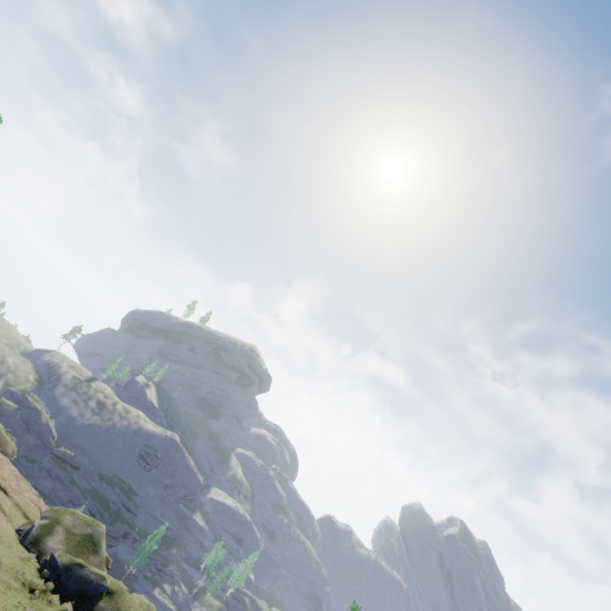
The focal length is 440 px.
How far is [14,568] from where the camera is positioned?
3311cm

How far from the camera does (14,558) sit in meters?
34.7

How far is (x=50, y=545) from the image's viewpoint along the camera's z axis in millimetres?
39949

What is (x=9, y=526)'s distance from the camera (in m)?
42.0

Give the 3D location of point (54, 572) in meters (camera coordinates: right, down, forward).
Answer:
(-20.55, 21.87, 35.36)

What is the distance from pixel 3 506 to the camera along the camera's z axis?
4621 cm

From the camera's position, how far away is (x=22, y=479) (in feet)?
204

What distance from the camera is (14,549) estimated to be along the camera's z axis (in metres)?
36.6

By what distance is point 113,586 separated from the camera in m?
35.1

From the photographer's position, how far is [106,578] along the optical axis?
34865 millimetres

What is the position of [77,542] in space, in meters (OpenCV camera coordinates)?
(-22.02, 22.77, 41.66)
